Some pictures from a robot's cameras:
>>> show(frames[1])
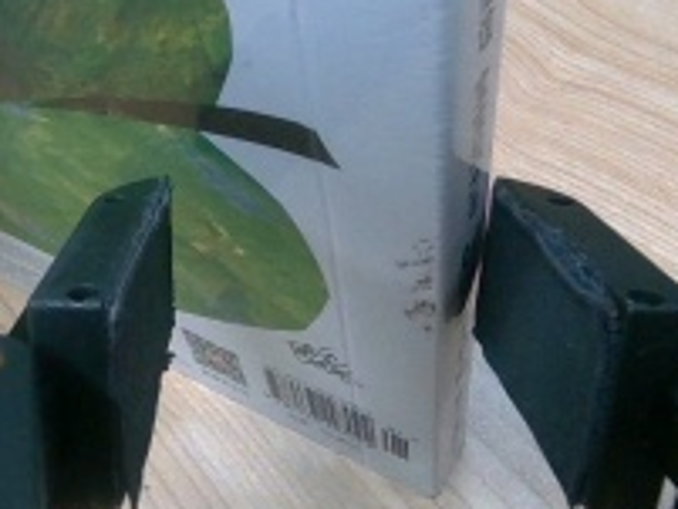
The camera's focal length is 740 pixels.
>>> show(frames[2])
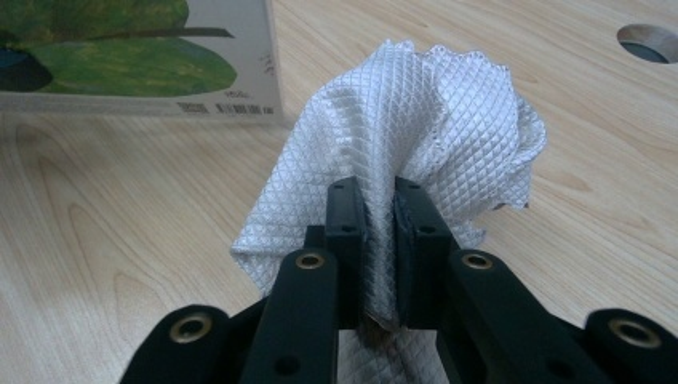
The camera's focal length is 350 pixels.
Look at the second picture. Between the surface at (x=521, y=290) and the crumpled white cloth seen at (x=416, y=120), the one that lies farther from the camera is the crumpled white cloth seen at (x=416, y=120).
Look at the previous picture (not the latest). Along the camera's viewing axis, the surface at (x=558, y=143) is 8.3 inches out.
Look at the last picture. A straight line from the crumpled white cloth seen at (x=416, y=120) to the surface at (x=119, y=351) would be 6.6 inches long.
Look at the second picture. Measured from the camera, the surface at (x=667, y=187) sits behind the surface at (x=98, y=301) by 1.1 inches.
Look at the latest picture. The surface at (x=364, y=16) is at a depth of 11.7 inches.
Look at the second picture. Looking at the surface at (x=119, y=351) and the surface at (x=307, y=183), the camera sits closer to the surface at (x=307, y=183).
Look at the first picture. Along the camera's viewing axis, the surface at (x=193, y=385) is 6.7 inches out.
